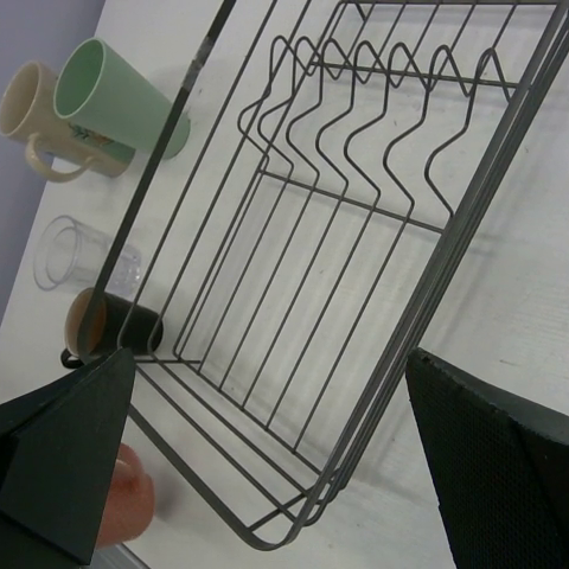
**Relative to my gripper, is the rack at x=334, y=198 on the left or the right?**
right

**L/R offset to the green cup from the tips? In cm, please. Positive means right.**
-16.2

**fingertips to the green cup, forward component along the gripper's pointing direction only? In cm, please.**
34.8

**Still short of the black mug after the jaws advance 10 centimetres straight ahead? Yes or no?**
yes

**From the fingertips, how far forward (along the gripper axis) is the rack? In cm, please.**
23.8

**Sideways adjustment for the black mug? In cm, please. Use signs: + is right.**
-15.0

